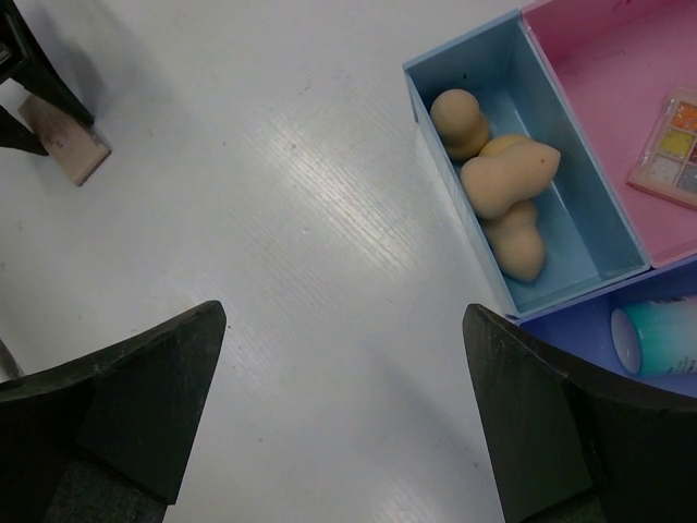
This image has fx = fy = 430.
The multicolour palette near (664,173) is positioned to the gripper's right.
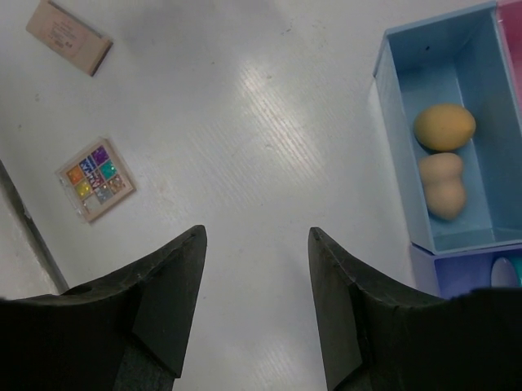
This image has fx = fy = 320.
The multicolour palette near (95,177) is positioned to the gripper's left.
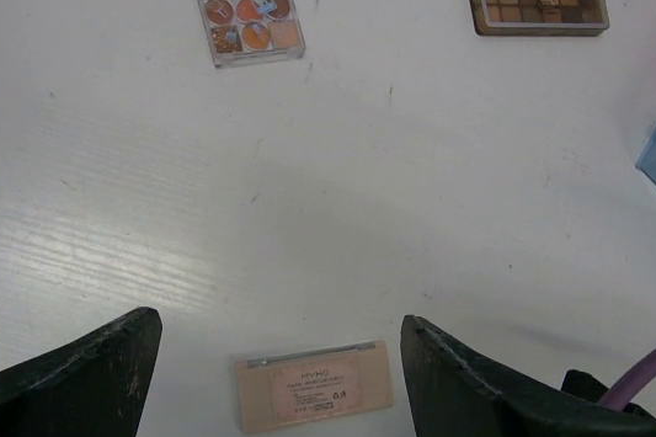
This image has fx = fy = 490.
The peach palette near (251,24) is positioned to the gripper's left.
